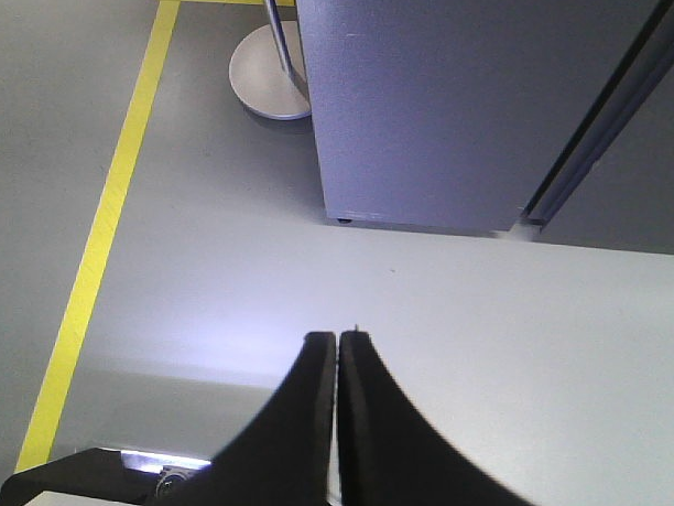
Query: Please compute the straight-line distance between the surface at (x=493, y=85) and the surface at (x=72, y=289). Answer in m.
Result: 1.02 m.
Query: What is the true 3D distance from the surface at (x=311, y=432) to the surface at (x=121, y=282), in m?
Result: 1.25 m.
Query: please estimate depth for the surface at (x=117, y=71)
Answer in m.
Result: 1.29 m.
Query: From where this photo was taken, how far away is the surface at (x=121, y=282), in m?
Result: 1.23 m.
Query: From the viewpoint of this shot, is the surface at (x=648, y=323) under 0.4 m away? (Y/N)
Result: N.
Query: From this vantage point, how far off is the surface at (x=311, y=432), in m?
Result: 0.08 m.
